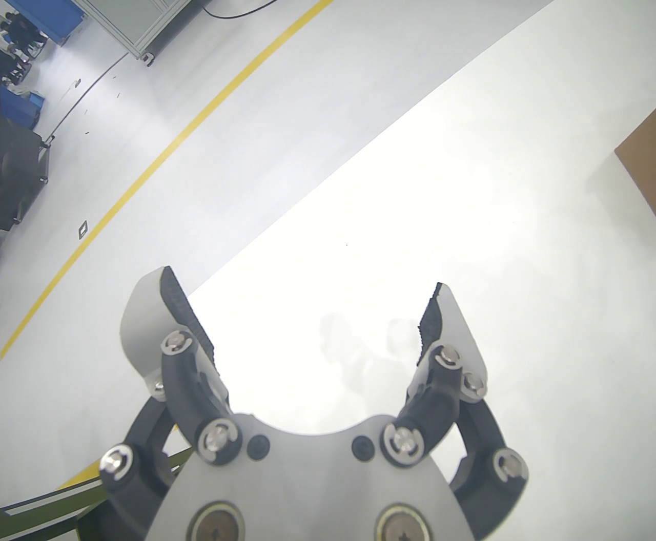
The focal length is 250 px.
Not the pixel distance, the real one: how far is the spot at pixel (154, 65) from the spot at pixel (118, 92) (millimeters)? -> 448 millimeters.
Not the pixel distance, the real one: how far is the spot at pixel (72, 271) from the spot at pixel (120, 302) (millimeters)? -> 645 millimeters.
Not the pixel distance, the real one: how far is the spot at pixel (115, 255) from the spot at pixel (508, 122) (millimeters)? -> 1870 millimeters.
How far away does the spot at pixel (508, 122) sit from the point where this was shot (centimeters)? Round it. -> 25 centimeters.
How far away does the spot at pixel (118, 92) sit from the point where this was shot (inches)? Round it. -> 81 inches.
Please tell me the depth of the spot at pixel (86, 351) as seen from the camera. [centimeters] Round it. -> 134 centimeters.
